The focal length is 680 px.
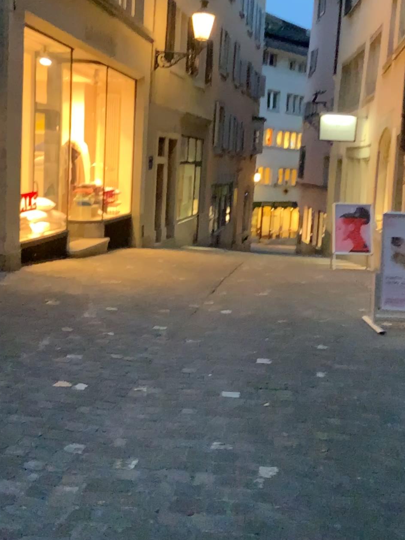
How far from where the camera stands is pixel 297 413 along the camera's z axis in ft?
11.8

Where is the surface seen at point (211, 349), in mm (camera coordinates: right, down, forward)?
(62, 552, 4799)

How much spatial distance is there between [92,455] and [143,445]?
242 mm

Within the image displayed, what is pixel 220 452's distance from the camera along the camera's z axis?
3.08m

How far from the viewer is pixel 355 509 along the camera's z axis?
2.58m

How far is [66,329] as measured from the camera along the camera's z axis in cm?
501

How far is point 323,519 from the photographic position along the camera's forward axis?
2510 millimetres

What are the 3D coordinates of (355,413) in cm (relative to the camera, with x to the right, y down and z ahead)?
(81, 76, 361)

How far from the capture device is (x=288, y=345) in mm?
4982

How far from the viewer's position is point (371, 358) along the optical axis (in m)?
4.69

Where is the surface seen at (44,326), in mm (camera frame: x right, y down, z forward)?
(-1145, 411, 5040)

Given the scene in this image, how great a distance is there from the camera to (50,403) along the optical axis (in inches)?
141

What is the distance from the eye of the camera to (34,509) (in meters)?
2.54
